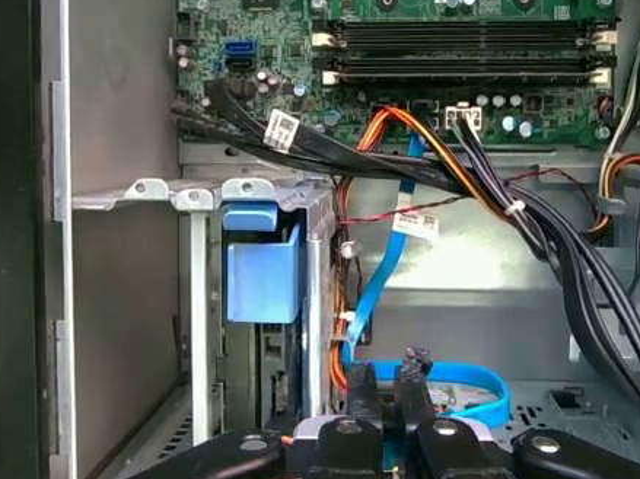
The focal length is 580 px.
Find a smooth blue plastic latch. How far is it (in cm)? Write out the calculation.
Pixel: (261, 271)
Edge pixels: (263, 243), (263, 322)
Apparent span = 322 - 243 = 79 px
True span ≈ 2.6 cm
Depth = focal length × true span / apparent span = 580 × 2.6 / 79 = 19.1 cm
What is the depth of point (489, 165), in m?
0.271
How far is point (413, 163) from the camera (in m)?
0.277
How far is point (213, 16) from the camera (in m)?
0.327
